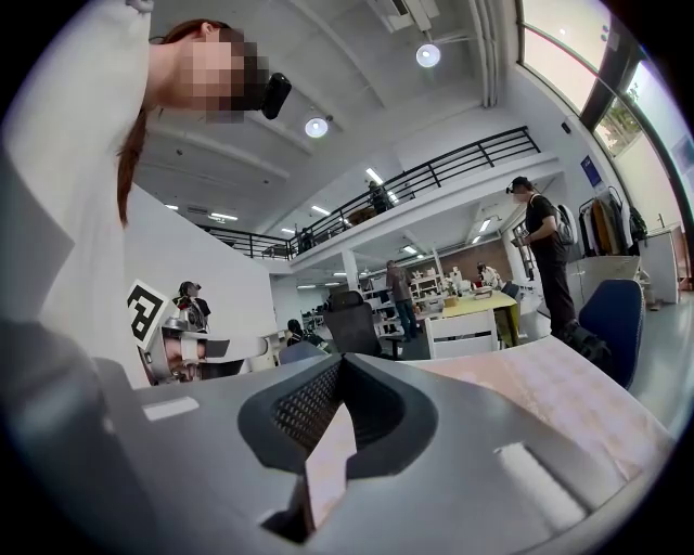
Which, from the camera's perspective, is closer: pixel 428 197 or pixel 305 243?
pixel 428 197

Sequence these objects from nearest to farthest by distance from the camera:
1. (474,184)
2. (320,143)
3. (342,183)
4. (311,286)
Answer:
1. (474,184)
2. (320,143)
3. (342,183)
4. (311,286)

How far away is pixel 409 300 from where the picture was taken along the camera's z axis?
308.3cm

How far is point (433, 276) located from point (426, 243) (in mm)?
2761

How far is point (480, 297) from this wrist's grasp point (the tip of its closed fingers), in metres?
2.006

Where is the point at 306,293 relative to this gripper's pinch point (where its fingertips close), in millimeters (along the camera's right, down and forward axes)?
(-1690, 752, 6608)

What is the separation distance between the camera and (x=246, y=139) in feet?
11.249

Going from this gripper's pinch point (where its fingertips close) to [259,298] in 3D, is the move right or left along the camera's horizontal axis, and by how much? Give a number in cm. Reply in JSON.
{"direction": "left", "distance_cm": 170.2}

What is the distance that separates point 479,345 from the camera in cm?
64.7

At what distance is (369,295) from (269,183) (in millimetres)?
5326

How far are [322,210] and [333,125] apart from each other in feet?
11.555

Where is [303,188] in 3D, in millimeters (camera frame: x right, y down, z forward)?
(-1592, -3150, 5453)

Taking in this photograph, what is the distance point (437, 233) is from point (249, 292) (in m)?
5.226

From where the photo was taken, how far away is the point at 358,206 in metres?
4.246

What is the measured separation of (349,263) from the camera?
13.394 ft

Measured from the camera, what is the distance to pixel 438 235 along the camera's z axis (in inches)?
190.58

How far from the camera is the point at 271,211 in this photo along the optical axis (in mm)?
6442

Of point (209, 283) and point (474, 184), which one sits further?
point (474, 184)

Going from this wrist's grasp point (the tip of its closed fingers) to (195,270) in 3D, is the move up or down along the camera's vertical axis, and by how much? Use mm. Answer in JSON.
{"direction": "up", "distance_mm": 110}

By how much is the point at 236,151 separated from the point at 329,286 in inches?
237.30

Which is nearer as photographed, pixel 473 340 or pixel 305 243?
pixel 473 340

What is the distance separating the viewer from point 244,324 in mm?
2493

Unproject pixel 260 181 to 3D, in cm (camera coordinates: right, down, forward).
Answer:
(-309.9, -334.7, 503.0)

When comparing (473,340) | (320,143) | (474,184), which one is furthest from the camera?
(320,143)

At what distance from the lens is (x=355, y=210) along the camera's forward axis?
15.362 feet

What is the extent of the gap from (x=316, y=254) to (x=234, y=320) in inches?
115.50

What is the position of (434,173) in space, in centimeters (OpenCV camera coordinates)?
(196.5, -225.0, 306.4)
